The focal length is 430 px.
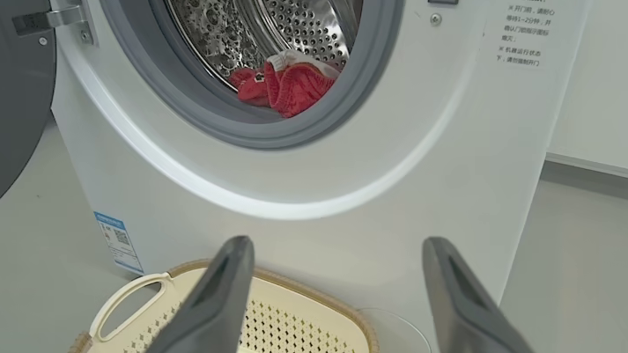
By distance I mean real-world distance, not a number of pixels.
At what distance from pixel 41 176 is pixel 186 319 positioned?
118.2 cm

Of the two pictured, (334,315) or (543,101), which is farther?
(334,315)

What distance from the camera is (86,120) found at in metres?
0.554

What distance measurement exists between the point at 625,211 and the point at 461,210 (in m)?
0.741

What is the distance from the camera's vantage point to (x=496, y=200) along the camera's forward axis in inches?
14.14

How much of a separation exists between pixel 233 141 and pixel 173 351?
1.376ft

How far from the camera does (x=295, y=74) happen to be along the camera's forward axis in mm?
514

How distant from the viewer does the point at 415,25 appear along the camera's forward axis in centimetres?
35.0

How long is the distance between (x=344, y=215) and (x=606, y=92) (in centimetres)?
69.6

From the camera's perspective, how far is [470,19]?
1.064 feet

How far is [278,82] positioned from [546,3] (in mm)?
297

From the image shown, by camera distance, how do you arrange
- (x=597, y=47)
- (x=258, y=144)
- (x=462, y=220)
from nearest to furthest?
(x=462, y=220)
(x=258, y=144)
(x=597, y=47)

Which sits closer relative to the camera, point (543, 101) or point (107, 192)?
point (543, 101)

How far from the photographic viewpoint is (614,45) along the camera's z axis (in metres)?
0.800

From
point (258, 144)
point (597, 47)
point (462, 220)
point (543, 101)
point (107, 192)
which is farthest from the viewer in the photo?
point (597, 47)

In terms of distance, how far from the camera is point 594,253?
2.516 feet

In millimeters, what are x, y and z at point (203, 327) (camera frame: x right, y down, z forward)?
(-21, 28, 77)

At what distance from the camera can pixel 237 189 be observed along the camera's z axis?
1.675ft

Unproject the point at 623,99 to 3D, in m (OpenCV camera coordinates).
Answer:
(0.589, -0.147, 0.825)

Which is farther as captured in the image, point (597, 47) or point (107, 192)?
point (597, 47)

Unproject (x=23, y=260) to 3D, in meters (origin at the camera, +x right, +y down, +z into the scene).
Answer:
(-0.540, 0.154, 0.775)

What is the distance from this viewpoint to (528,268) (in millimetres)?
737

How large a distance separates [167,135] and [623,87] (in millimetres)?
820
